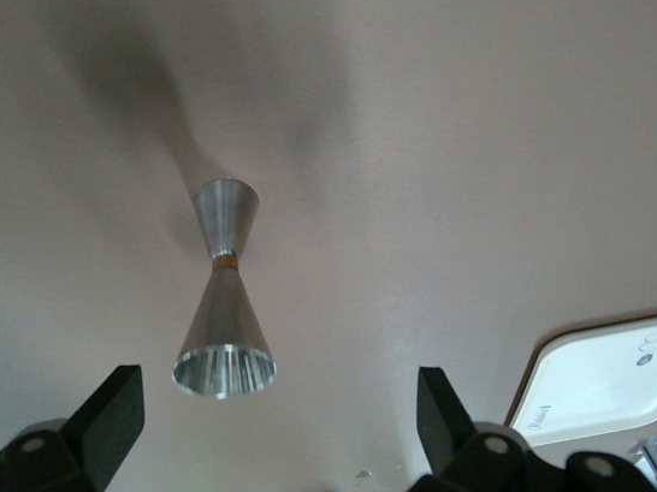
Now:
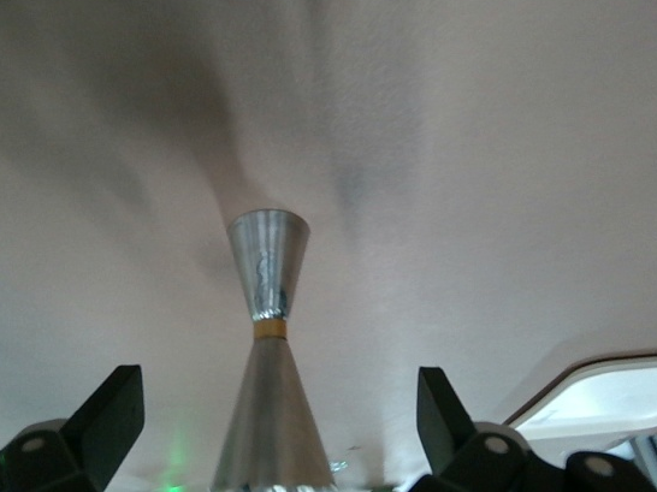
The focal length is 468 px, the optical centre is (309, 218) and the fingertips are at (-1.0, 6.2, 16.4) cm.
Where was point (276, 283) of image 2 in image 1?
[229, 231]
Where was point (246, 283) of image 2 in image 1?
[206, 234]
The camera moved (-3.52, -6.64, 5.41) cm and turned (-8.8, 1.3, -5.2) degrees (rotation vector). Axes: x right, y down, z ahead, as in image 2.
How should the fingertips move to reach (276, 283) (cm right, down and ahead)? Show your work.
Same point in image 1: (229, 231)
Lens distortion: small
Without the rotation = (229, 231) rotated by (8.8, -1.3, 5.2) degrees = (220, 151)
Disparity in y = 151 − 283 = -132 px
Pixels from centre = 151 − 218 = -67 px
Depth = (focal length × move down − pixels from centre × move ahead) / disparity = (468 × (-6.64) − (-67) × 5.41) / (-132) = (-3107.52 − (-362.47)) / (-132) = -2745.05 / (-132) = 20.8 cm
Right of the camera = (x − centre x) × depth / focal length = (276 − 309) × 20.8 / 468 = -1.5 cm
Down from the camera = (y − centre y) × depth / focal length = (283 − 218) × 20.8 / 468 = 2.9 cm
Offset = (right, down, depth) − fingertips = (-1.5, 2.9, 20.8) − (-1.0, 6.2, 16.4) = (-0.5, -3.3, 4.4) cm
Would the fingertips close on that exact spot? no
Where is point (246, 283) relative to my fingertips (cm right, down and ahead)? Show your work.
Same point in image 1: (206, 234)
Lens distortion: small
Without the rotation = (206, 234) rotated by (8.8, -1.3, 5.2) degrees = (196, 152)
Disparity in y = 152 − 283 = -131 px
Pixels from centre = 152 − 218 = -66 px
Depth = (focal length × move down − pixels from centre × move ahead) / disparity = (468 × (-6.64) − (-66) × 5.41) / (-131) = (-3107.52 − (-357.06)) / (-131) = -2750.46 / (-131) = 21.0 cm
Right of the camera = (x − centre x) × depth / focal length = (246 − 309) × 21.0 / 468 = -2.8 cm
Down from the camera = (y − centre y) × depth / focal length = (283 − 218) × 21.0 / 468 = 2.9 cm
Offset = (right, down, depth) − fingertips = (-2.8, 2.9, 21.0) − (-1.0, 6.2, 16.4) = (-1.8, -3.3, 4.6) cm
Would the fingertips close on that exact spot? no
